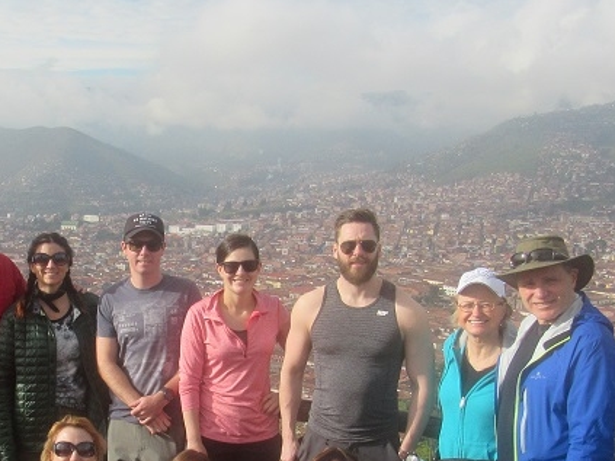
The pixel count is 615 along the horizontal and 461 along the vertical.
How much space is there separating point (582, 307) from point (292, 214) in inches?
1394

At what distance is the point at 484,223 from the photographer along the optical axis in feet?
139

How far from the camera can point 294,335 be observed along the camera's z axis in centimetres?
350

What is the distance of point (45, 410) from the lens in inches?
149

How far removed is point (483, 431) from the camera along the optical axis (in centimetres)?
326

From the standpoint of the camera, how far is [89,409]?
3.89 m

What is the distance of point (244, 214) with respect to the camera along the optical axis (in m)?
39.4

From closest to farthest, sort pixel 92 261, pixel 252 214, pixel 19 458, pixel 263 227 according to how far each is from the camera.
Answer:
pixel 19 458 → pixel 92 261 → pixel 263 227 → pixel 252 214

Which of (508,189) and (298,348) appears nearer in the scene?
(298,348)

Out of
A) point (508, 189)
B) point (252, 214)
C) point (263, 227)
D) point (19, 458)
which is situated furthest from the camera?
point (508, 189)

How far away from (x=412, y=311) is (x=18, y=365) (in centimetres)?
188

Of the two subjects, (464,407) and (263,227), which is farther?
(263,227)

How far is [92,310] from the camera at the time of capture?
3.93 m

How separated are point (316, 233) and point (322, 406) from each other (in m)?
21.7

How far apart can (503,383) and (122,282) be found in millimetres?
1805

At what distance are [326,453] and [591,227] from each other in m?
50.4

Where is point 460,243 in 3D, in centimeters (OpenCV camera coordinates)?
(527, 54, 3006)

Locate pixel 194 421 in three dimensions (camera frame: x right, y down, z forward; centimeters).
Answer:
(-50, 85, 356)

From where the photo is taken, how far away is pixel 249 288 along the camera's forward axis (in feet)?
11.8

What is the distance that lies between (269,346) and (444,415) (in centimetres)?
81

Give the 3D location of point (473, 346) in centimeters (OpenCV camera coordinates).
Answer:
(64, 46, 331)

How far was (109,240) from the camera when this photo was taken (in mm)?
18875

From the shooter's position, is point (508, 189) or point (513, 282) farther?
point (508, 189)
